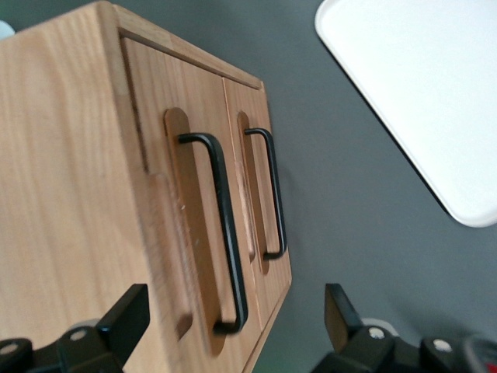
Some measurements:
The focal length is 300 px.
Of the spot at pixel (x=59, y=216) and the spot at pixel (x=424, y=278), the spot at pixel (x=424, y=278) is lower.
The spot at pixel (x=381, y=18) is 0.000 m above the work surface.
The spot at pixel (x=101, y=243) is 0.340 m above the work surface.
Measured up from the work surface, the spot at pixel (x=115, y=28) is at 0.324 m.
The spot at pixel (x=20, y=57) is 0.338 m above the work surface.
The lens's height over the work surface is 0.481 m.
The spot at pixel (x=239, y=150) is 0.153 m above the work surface.
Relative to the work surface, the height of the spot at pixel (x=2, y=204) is 0.340 m.
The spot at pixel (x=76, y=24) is 0.336 m above the work surface.
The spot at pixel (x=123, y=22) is 0.316 m above the work surface.
